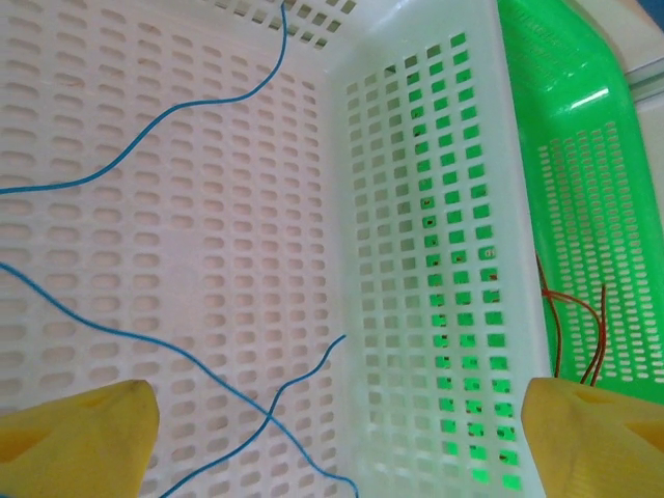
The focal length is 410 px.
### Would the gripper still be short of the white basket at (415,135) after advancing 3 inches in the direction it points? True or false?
True.

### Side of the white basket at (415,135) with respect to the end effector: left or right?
Going by the photo, right.

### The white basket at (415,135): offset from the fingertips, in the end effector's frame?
Move the gripper 1.7 inches right, 1.2 inches up and 6.5 inches forward.

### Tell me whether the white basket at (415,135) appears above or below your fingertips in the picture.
The white basket at (415,135) appears above the fingertips in the picture.

